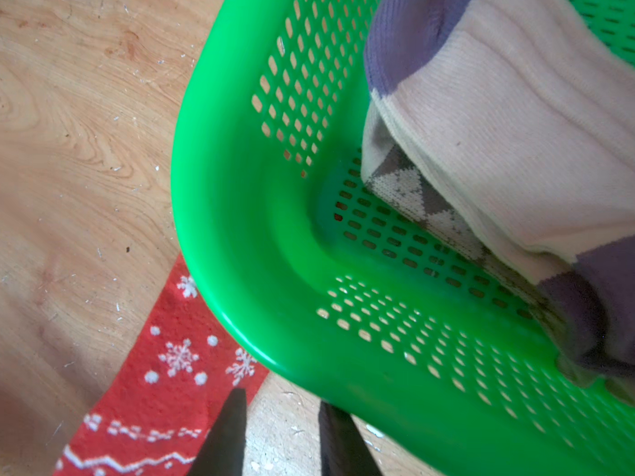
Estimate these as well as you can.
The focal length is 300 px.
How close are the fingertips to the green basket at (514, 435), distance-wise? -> 6.0 centimetres
